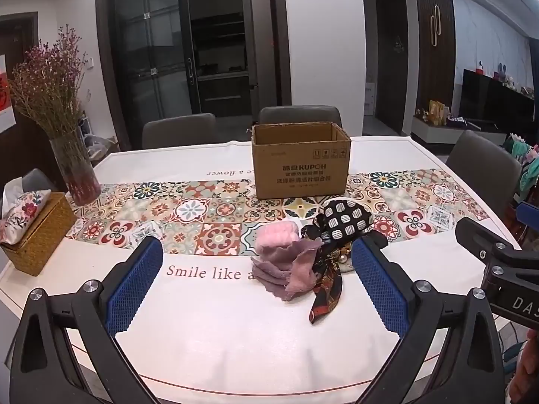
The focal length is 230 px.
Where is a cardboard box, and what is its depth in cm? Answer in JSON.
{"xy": [297, 159], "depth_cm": 51.7}
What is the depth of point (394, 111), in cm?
287.9
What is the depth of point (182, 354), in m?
0.249
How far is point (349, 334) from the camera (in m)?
0.263
